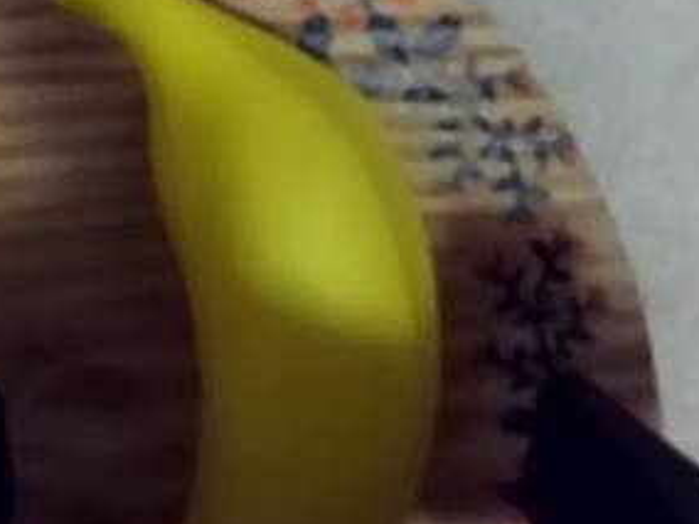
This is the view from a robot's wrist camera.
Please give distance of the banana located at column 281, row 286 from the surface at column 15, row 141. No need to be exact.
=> The distance is about 5cm.
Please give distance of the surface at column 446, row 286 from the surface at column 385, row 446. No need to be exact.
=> The distance is about 4cm.
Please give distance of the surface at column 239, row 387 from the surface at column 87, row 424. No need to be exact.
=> The distance is about 4cm.
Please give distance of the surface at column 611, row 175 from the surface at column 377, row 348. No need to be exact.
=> The distance is about 6cm.
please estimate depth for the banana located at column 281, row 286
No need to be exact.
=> It's roughly 12cm from the lens.
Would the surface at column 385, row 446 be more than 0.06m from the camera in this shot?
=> yes
